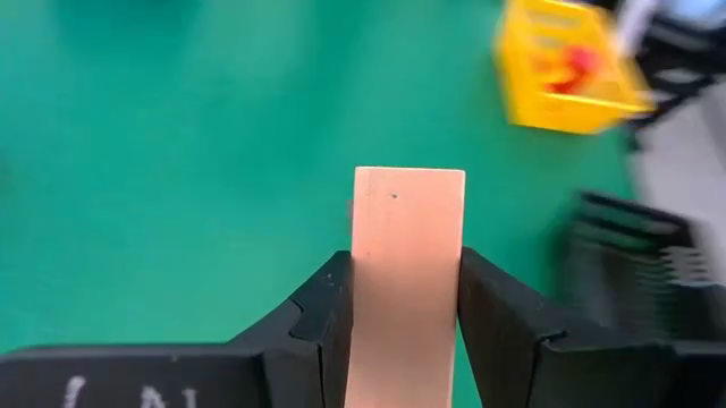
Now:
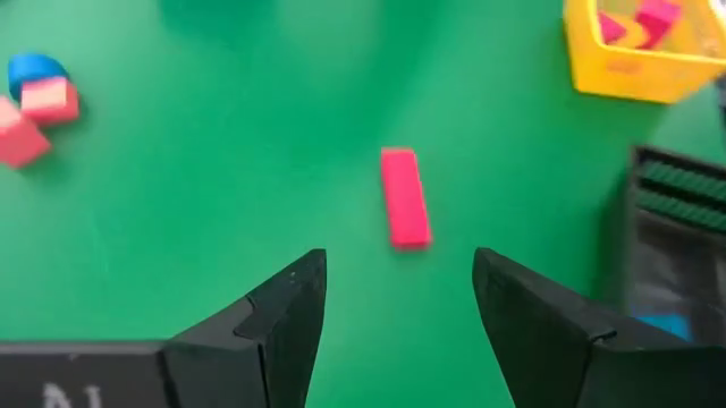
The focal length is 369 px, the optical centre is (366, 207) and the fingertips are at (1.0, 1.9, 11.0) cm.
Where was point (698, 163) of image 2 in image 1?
[628, 205]
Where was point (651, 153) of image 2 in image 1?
[591, 196]
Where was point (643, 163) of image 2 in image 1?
[586, 203]
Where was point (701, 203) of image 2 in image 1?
[628, 233]
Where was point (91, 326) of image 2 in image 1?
out of view
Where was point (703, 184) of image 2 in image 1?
[632, 220]
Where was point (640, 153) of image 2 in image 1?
[584, 196]
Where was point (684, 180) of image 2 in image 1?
[616, 217]
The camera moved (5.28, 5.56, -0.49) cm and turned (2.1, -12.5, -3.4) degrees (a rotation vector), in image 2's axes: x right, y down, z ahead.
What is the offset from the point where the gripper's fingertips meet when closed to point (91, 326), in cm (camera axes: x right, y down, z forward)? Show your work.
Match in image 1: out of view, so can't triangulate
Depth ~ 22.2 cm
Right of the camera ~ -16.8 cm
Down from the camera ~ 7.3 cm
Offset = (right, down, depth) - fingertips = (-16.8, 7.3, 22.2) - (1.0, 1.9, 11.0) = (-17.8, 5.4, 11.2) cm
If I closed now, would that point be between the fingertips? no
